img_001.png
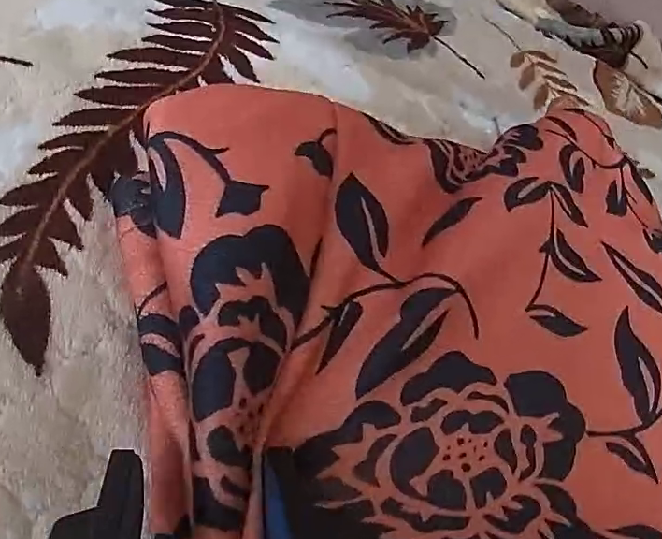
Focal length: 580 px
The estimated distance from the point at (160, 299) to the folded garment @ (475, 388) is 8.7 centimetres.
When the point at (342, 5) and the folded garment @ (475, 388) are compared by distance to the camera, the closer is the folded garment @ (475, 388).
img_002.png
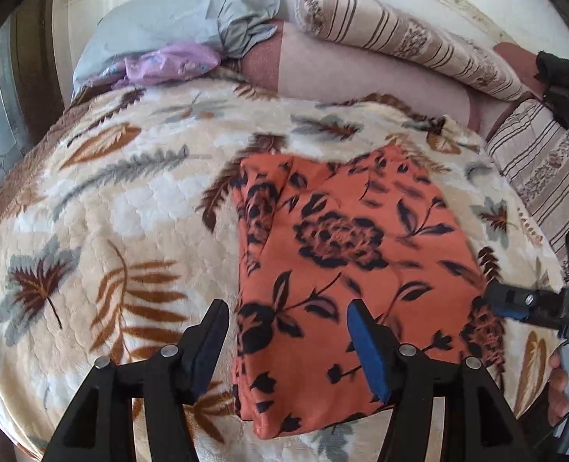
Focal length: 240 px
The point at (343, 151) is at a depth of 37.4 centimetres.
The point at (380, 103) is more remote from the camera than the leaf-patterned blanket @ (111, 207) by 28.9 centimetres.
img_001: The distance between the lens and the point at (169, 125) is 15.6 centimetres.
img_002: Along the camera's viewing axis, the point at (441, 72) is 46.7 centimetres out.
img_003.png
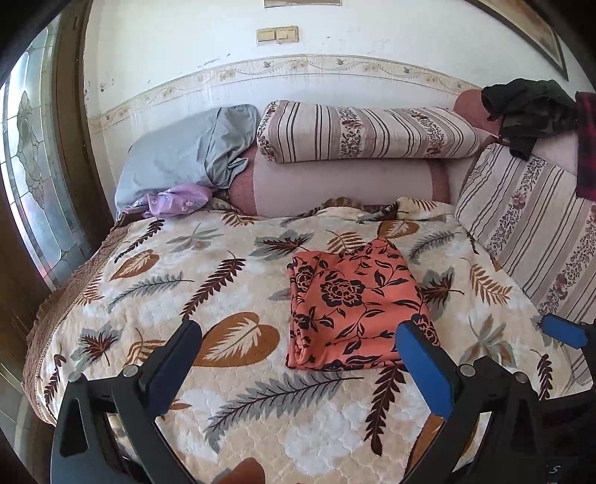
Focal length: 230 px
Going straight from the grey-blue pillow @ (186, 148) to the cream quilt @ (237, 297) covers 63.3 centimetres.
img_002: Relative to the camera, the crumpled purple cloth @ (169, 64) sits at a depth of 39.4 centimetres.
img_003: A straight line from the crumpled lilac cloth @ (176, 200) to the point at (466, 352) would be 84.4 centimetres long.
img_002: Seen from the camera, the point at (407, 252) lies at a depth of 19.3 centimetres.
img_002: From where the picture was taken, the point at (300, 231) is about 19.8 centimetres away.
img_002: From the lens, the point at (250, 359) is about 12.1 centimetres away.
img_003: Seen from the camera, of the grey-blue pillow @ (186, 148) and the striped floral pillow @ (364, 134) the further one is the grey-blue pillow.
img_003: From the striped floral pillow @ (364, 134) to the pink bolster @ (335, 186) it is 19.6 centimetres.
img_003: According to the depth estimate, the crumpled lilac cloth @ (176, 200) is 64.5 centimetres from the camera.
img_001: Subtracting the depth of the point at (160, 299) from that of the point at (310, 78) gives 11.7 centimetres.
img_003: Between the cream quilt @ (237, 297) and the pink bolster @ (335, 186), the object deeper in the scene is the pink bolster.
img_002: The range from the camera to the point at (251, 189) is 22.0 centimetres.
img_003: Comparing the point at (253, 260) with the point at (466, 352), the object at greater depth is the point at (253, 260).
